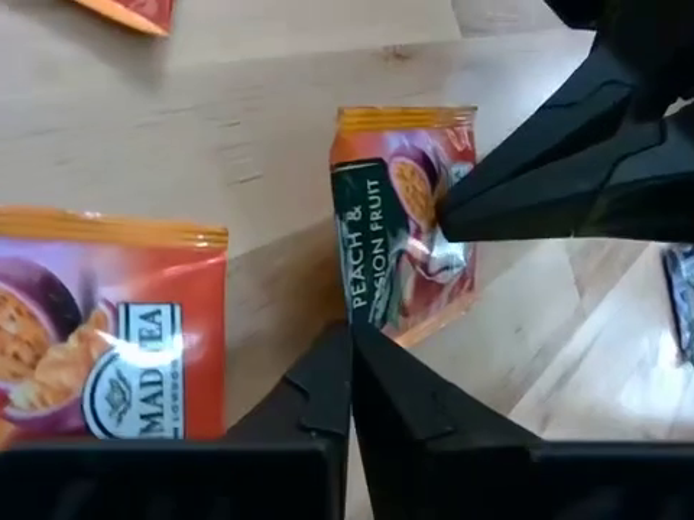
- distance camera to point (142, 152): 93 mm
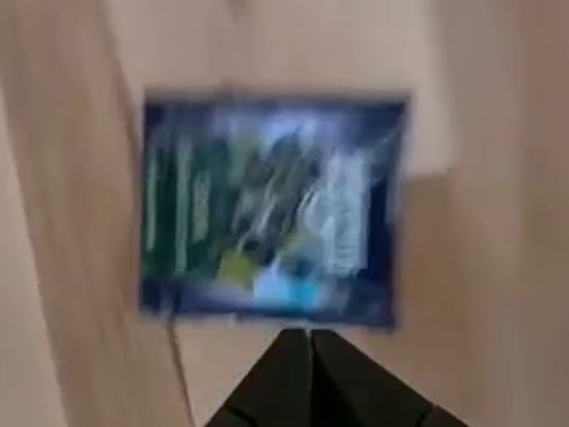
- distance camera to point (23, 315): 192 mm
